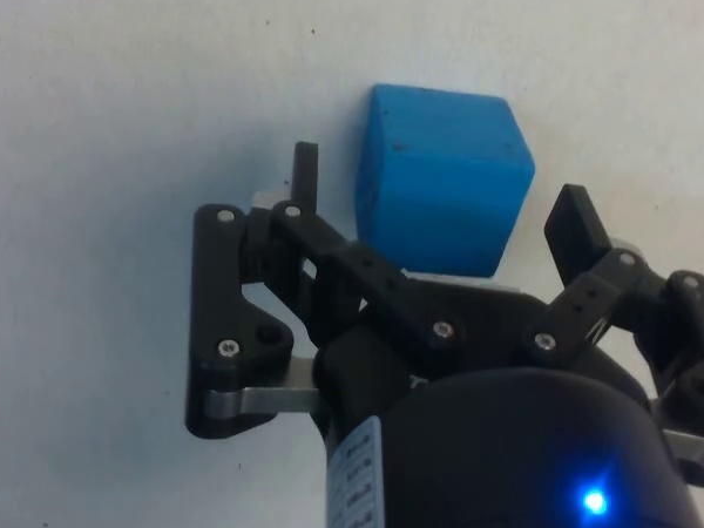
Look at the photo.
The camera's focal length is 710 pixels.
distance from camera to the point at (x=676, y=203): 0.308 metres
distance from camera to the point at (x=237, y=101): 0.269 metres
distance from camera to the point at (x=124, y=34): 0.252 metres
